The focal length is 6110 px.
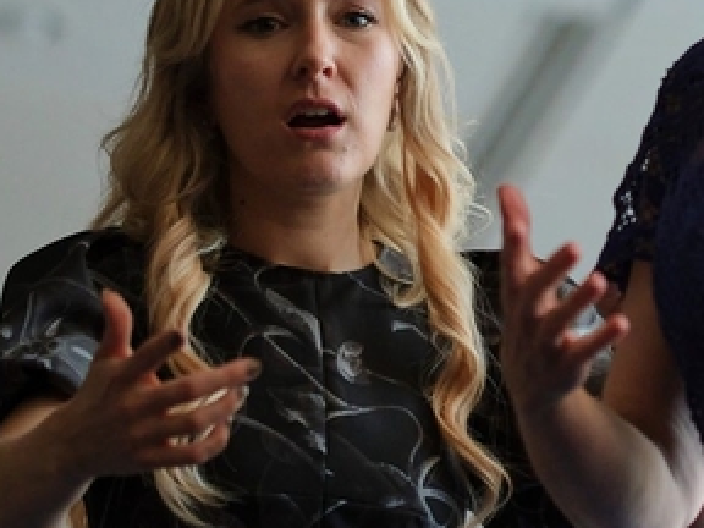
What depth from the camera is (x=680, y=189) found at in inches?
169

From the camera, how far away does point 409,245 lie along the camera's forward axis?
5.44 meters

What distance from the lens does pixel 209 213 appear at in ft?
17.7

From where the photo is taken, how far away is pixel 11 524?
184 inches

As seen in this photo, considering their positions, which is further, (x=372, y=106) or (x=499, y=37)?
(x=499, y=37)

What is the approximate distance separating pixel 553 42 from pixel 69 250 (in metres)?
7.96

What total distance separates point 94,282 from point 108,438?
32.4 inches

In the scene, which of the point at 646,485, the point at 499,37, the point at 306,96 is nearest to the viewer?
the point at 646,485

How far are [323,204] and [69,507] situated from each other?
0.74 meters

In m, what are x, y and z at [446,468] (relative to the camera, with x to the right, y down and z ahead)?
(0.08, 0.17, 5.09)

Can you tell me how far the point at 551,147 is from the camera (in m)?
14.0

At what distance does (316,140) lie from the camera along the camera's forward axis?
206 inches

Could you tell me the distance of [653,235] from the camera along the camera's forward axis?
14.9 feet

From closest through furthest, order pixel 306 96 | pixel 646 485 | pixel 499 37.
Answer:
pixel 646 485
pixel 306 96
pixel 499 37

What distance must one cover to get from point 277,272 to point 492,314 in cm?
27

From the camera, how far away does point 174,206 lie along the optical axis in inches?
208

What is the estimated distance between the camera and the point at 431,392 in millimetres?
5156

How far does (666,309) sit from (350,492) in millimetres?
784

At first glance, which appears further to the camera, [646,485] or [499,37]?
[499,37]

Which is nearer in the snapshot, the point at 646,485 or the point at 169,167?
the point at 646,485

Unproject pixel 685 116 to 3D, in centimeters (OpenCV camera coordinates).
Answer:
(25, -11, 453)

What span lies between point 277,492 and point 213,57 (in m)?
0.63

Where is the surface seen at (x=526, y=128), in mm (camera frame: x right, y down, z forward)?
(397, -308, 13900)
